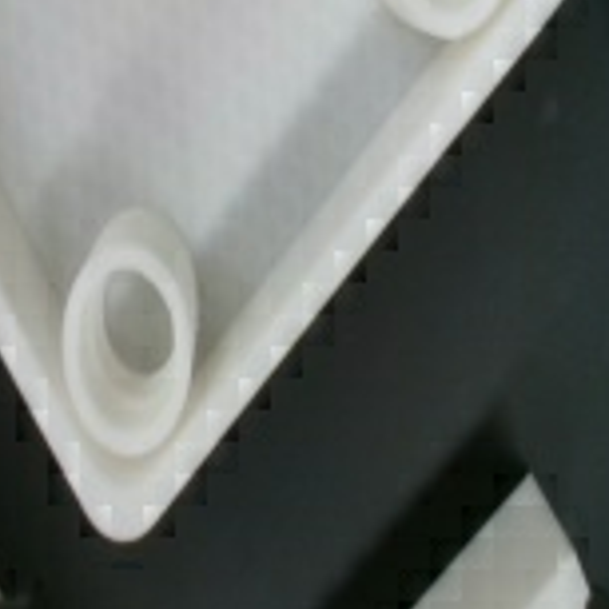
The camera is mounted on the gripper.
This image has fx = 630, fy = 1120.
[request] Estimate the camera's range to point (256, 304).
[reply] 18.6cm, roughly.
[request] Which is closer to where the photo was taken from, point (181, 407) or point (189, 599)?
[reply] That's point (181, 407).
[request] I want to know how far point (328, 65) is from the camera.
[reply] Close to 18.2cm.
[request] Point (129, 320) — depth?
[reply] About 18.9cm.
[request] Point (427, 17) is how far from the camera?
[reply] Looks like 15.4cm.
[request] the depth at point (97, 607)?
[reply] Estimated at 20.3cm.
